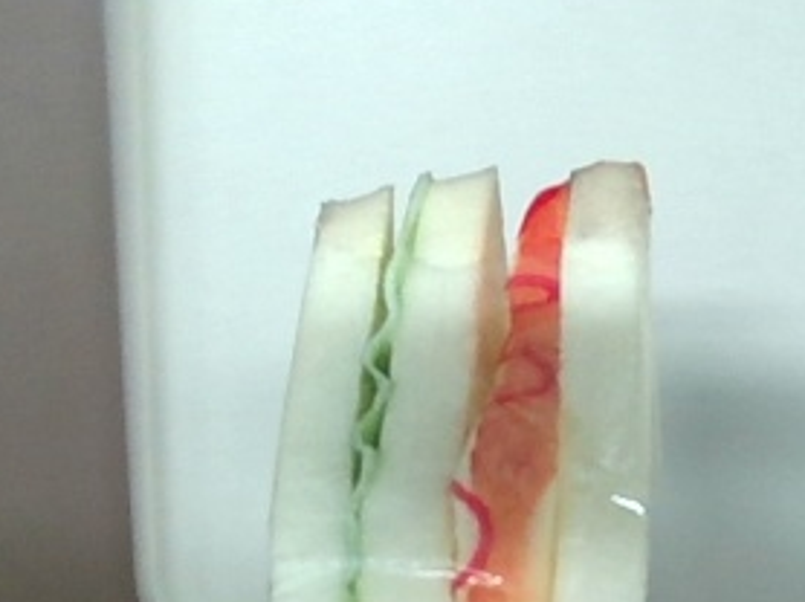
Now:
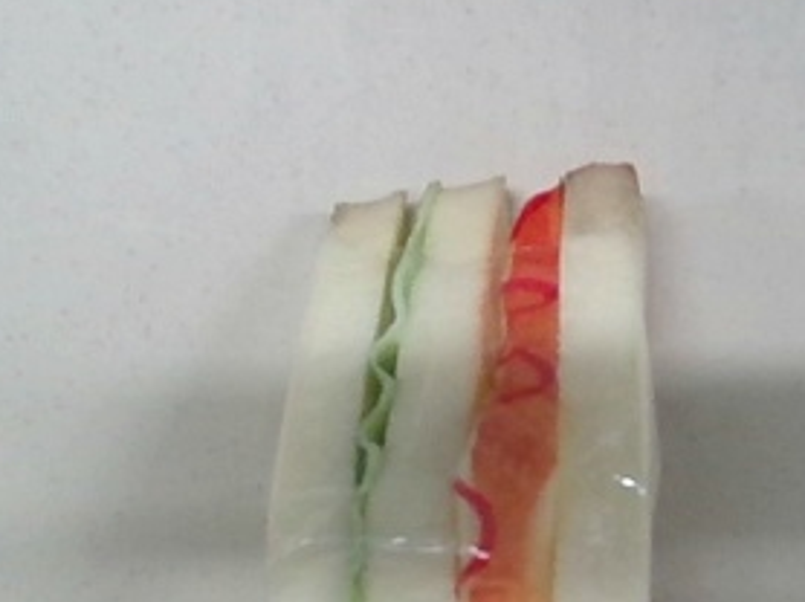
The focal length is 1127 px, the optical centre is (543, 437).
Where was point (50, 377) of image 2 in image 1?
[438, 114]
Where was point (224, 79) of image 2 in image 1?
out of view
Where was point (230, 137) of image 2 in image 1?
out of view
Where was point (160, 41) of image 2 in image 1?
out of view
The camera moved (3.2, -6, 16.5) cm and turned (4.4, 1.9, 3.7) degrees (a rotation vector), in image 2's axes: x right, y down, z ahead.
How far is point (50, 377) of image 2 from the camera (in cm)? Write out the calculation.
Match in image 1: (438, 114)
Lens distortion: small
Without the rotation = (438, 114) rotated by (-4.4, -1.9, -3.7) degrees = (385, 213)
Shift in x = 385 - 50 = 335 px
Pixels from centre = 385 - 543 = -158 px
Depth = (focal length * move right - pixels from centre * move ahead) / shift = (1127 * 3.2 - (-158) * 16.5) / 335 = (3606.4 - (-2607)) / 335 = 6213.4 / 335 = 18.5 cm
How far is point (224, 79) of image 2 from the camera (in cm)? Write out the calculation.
Match in image 1: out of view, so can't triangulate
Estimated depth ≈ 17.8 cm
